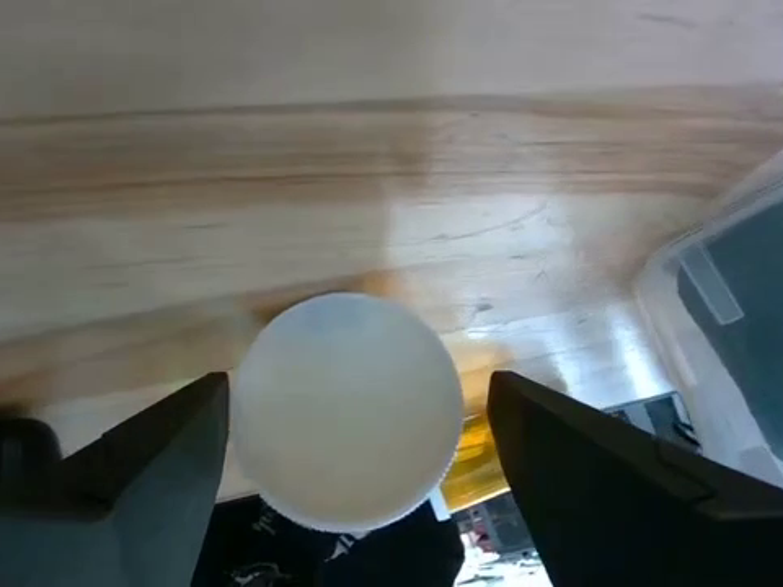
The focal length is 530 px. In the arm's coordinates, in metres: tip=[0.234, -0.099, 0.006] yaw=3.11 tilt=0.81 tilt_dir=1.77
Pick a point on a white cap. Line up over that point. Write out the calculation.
White cap: at (345, 406)
Going straight down, the gripper lands at: (365, 390)
Error right in the picture ≈ -0.006 m
Error up in the picture ≈ 0.005 m (as if seen from straight overhead; perspective puts the point's pixel below the landing spot)
Picture right, in the arm's axes = (cos(yaw), sin(yaw)) = (cos(3.11), sin(3.11)) = (-1.000, 0.032)
Picture up, in the arm's axes = (-sin(yaw), cos(yaw)) = (-0.032, -1.000)
Move = error right × picture right + error up × picture up = -0.006 × (-1.000, 0.032) + 0.005 × (-0.032, -1.000) = (0.006, -0.005) m
Goal = tip + move = (0.234, -0.099) + (0.006, -0.005) = (0.240, -0.104) m
Distance to move = √(0.006² + (-0.005)²) = 0.008 m
Lined up to begin with (within 0.02 m)? 0.008 < 0.02, so yes
